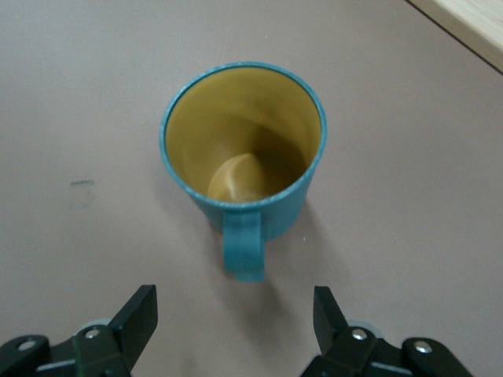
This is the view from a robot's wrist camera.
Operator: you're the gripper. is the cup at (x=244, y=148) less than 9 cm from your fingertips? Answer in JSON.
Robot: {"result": false}
